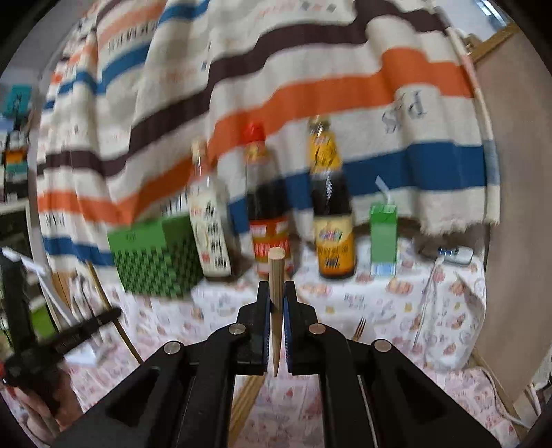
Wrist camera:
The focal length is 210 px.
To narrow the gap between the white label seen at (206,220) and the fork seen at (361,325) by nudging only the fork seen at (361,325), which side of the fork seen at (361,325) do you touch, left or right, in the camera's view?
Right
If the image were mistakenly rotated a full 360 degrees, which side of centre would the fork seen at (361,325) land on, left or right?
Right
